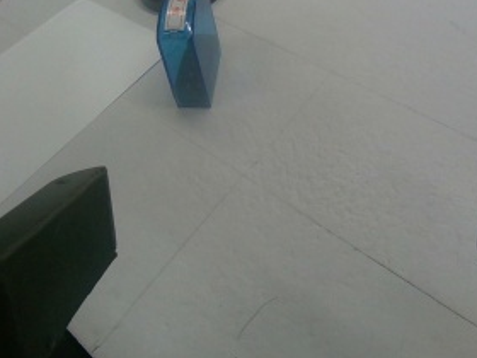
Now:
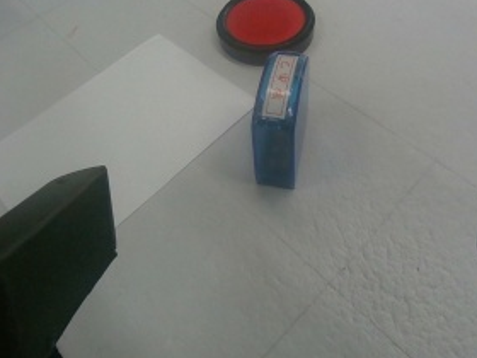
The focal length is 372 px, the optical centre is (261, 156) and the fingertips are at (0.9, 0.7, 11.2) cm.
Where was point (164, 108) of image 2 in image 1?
[91, 58]
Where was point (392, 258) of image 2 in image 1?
[296, 149]
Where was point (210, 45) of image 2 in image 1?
[131, 2]
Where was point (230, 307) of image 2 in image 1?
[158, 205]
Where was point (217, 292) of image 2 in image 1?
[146, 195]
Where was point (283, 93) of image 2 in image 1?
[180, 10]
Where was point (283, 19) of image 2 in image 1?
out of view
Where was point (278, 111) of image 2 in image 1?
[177, 24]
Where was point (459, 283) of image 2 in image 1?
[352, 161]
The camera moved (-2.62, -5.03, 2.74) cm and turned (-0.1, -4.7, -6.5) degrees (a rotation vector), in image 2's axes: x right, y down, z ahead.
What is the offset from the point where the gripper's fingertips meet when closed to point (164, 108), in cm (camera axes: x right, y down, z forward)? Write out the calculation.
In image 1: (91, 58)
Lens distortion: small
With the camera's turn undone = (91, 58) rotated by (0.1, 4.7, 6.5) degrees = (138, 44)
Parallax in y = 44 − 108 = -64 px
Pixels from centre = 44 − 156 = -112 px
Depth = (focal length × move down − pixels from centre × move ahead) ÷ parallax = (372 × (-5.03) − (-112) × 2.74) ÷ (-64) = (-1871.16 − (-306.88)) ÷ (-64) = -1564.28 ÷ (-64) = 24.4 cm
Right of the camera = (x − centre x) × depth ÷ focal length = (164 − 261) × 24.4 ÷ 372 = -6.4 cm
Down from the camera = (y − centre y) × depth ÷ focal length = (108 − 156) × 24.4 ÷ 372 = -3.1 cm
From the fingertips = (right, down, depth) − fingertips = (-6.4, -3.1, 24.4) − (0.9, 0.7, 11.2) = (-7.3, -3.8, 13.2) cm
Would the fingertips close on that exact spot? no
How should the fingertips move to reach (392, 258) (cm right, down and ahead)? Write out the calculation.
In image 1: (296, 149)
Lens distortion: small
With the camera's turn undone = (296, 149) rotated by (0.1, 4.7, 6.5) degrees = (328, 154)
Parallax in y = 154 − 258 = -104 px
Pixels from centre = 154 − 156 = -2 px
Depth = (focal length × move down − pixels from centre × move ahead) ÷ parallax = (372 × (-5.03) − (-2) × 2.74) ÷ (-104) = (-1871.16 − (-5.48)) ÷ (-104) = -1865.68 ÷ (-104) = 17.9 cm
Right of the camera = (x − centre x) × depth ÷ focal length = (392 − 261) × 17.9 ÷ 372 = 6.3 cm
Down from the camera = (y − centre y) × depth ÷ focal length = (258 − 156) × 17.9 ÷ 372 = 4.9 cm
From the fingertips = (right, down, depth) − fingertips = (6.3, 4.9, 17.9) − (0.9, 0.7, 11.2) = (5.4, 4.2, 6.7) cm
Would the fingertips close on that exact spot? no
